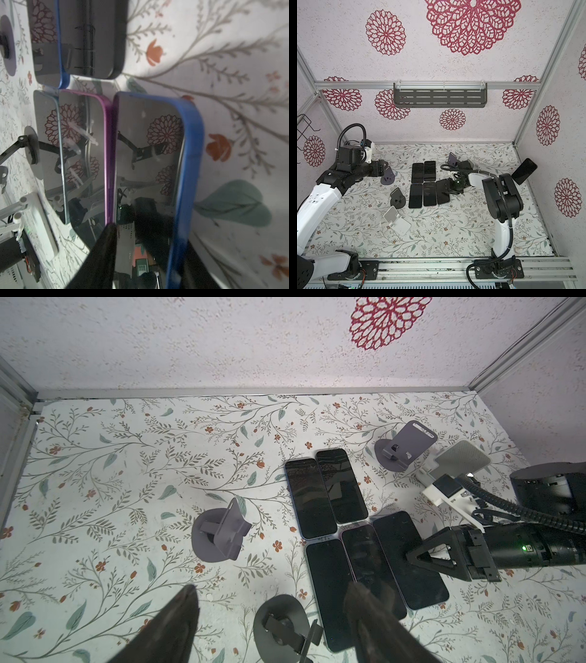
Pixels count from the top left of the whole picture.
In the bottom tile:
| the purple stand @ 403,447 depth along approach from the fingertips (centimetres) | 33.1 |
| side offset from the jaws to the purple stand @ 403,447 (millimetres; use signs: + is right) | +264 |
